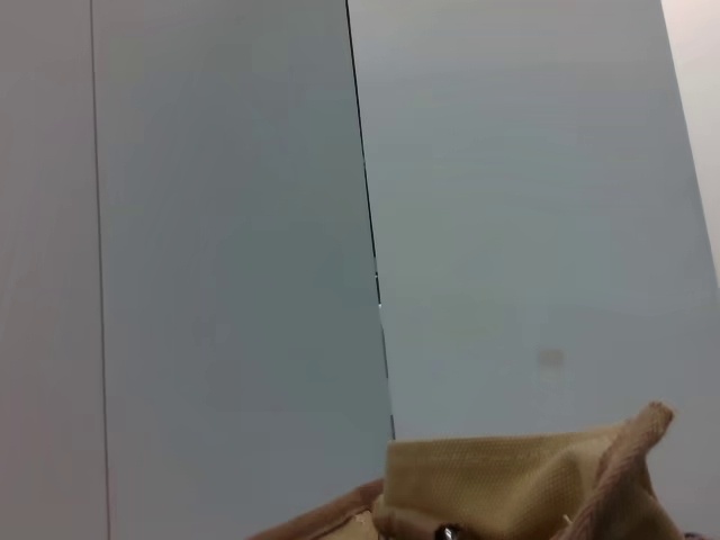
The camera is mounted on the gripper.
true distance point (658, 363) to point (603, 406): 2.8 inches
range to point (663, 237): 27.9 inches
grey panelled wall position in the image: (226, 225)
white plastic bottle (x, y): no white plastic bottle visible
